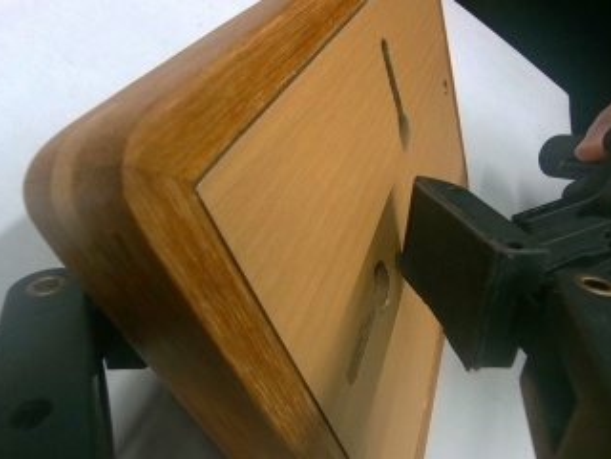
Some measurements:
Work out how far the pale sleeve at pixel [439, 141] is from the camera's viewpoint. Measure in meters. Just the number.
can't see any pale sleeve
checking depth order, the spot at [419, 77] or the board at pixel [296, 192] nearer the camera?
board at pixel [296, 192]
